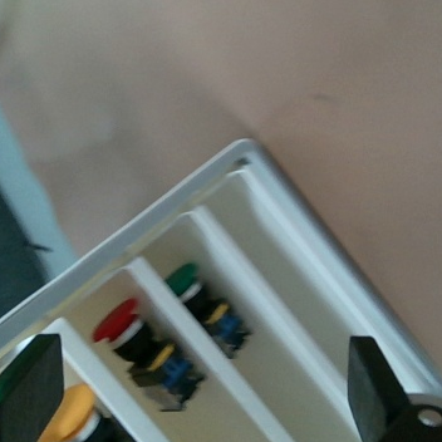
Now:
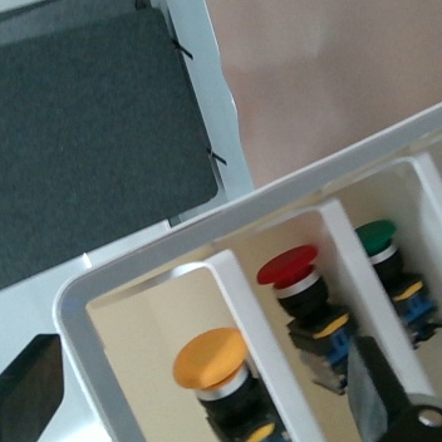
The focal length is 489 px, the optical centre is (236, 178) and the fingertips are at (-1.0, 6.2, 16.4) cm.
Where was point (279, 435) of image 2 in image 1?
out of view
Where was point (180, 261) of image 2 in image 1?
[20, 338]
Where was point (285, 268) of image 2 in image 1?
[113, 322]
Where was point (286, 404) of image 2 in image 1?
[140, 431]
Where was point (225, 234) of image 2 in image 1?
[54, 306]
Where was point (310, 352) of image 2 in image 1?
[151, 385]
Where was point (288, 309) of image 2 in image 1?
[124, 356]
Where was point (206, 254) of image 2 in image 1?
[42, 326]
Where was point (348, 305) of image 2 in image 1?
[171, 338]
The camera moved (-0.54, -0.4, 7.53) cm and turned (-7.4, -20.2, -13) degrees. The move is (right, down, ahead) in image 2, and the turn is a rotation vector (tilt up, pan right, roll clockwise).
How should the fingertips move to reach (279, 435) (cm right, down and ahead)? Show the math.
Same point in image 1: out of view, so can't triangulate
Depth ~ 23.5 cm
Right of the camera ~ 2.1 cm
Down from the camera ~ 12.5 cm
From the fingertips = (right, down, depth) - fingertips = (2.1, 12.5, 23.5) - (-1.0, 6.2, 16.4) = (3.1, 6.3, 7.1) cm
If I closed now, would that point be between the fingertips? no
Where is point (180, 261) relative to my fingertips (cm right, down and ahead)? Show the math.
Same point in image 1: (20, 338)
Lens distortion: small
Without the rotation = (20, 338) rotated by (7.4, 20.2, 13) degrees = (187, 232)
Disparity in y = 232 - 261 = -29 px
Pixels from centre = 232 - 178 = 54 px
Depth = (focal length * move down - pixels from centre * move ahead) / disparity = (489 * (-0.4) - 54 * 7.53) / (-29) = (-195.6 - 406.62) / (-29) = -602.22 / (-29) = 20.8 cm
Right of the camera = (x - centre x) * depth / focal length = (180 - 236) * 20.8 / 489 = -2.4 cm
Down from the camera = (y - centre y) * depth / focal length = (261 - 178) * 20.8 / 489 = 3.5 cm
From the fingertips = (right, down, depth) - fingertips = (-2.4, 3.5, 20.8) - (-1.0, 6.2, 16.4) = (-1.4, -2.7, 4.4) cm
If I closed now, would that point be between the fingertips? no
